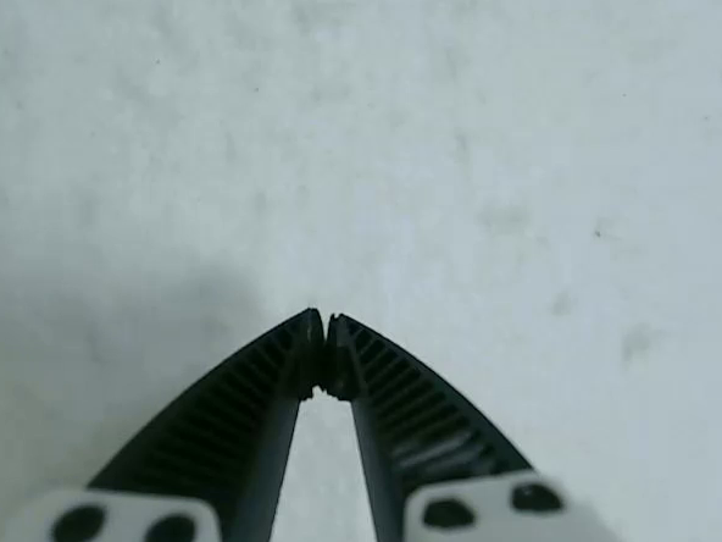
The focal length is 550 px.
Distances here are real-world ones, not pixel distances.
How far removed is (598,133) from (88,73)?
0.19m

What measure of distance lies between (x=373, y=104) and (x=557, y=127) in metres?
0.08

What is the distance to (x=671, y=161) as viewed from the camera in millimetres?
228

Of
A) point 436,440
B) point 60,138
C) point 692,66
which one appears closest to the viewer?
point 436,440

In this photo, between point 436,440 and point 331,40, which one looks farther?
point 331,40

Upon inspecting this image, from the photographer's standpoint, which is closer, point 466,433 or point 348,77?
point 466,433

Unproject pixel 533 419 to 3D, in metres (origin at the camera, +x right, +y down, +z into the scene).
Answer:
(0.063, 0.054, 0.201)

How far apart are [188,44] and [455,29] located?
0.10 metres

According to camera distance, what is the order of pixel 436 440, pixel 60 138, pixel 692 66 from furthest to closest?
pixel 692 66
pixel 60 138
pixel 436 440

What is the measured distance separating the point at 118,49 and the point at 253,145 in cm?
4.7

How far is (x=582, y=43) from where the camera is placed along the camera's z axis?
22.3 cm

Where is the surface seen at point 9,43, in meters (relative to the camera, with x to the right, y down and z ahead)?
(-0.099, -0.064, 0.156)

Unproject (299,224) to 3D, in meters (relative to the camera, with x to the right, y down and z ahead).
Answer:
(-0.020, -0.015, 0.180)

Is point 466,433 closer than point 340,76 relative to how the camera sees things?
Yes

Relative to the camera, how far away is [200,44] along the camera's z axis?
0.17 metres

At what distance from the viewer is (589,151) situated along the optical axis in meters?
0.22

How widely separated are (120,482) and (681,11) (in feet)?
0.90

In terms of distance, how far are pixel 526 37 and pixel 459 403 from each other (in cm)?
17.1

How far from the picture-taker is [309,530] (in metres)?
0.17

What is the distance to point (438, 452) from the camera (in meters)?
0.09

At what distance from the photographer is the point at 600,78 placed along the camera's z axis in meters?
0.23

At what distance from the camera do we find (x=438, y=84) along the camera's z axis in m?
0.20

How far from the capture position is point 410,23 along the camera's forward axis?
198mm
